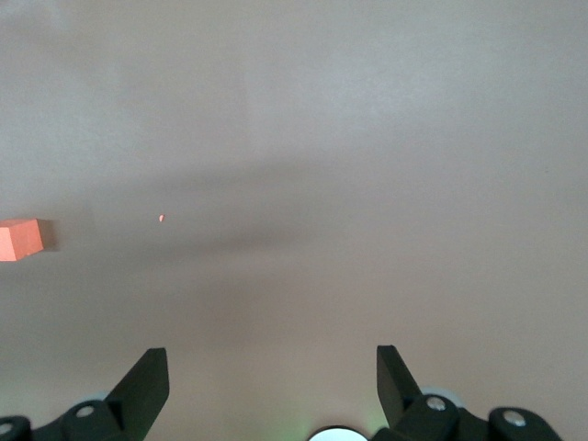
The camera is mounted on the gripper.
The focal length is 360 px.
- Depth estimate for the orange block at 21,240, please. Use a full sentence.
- Looking through the camera, the orange block at 21,240 is about 60.7 centimetres away.
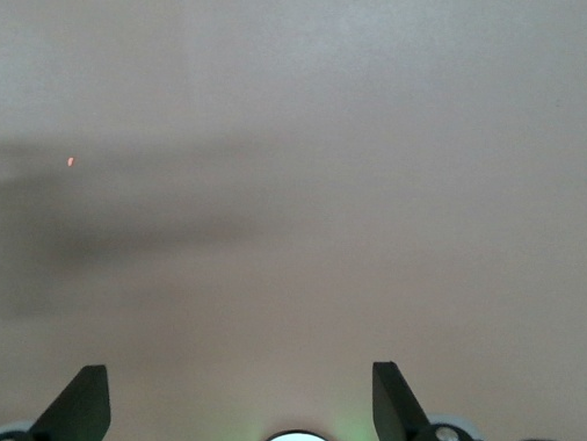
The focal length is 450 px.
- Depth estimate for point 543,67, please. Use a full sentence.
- Looking through the camera, point 543,67 is about 57.1 centimetres away.
